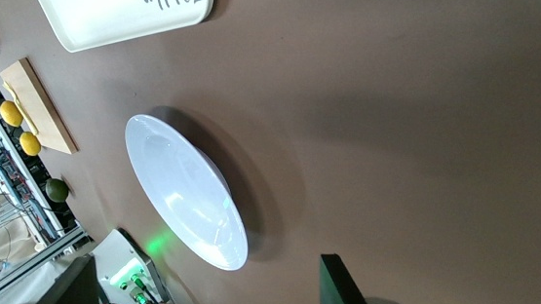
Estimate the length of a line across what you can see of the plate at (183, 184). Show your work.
Actual size ≈ 21.0 cm
Edge pixels: (135, 116), (240, 266)
Apparent size = √((240 - 135)² + (266 - 116)²) = 183 px
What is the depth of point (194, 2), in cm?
31.4
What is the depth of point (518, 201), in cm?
20.2
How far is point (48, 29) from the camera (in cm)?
62.2
